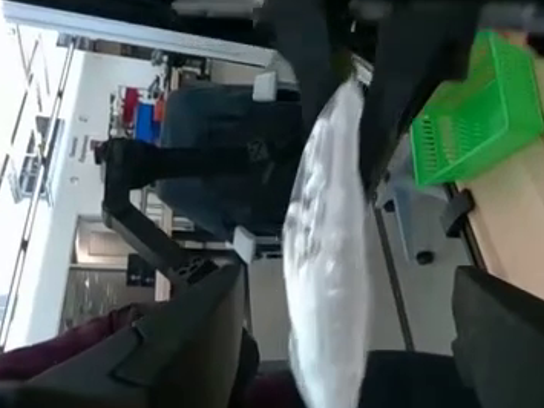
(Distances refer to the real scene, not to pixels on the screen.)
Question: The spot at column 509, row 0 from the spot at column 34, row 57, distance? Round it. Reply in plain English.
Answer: Somewhere around 5.5 metres.

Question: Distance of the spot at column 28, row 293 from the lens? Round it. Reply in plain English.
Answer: Close to 4.7 metres.

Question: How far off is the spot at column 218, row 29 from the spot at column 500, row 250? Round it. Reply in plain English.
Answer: About 0.4 metres.

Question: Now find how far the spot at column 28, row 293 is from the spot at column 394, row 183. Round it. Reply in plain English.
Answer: They're about 3.9 metres apart.

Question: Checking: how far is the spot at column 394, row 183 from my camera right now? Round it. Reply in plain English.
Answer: I'd say 2.0 metres.

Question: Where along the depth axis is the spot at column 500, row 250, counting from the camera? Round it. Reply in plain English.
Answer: Around 0.5 metres.

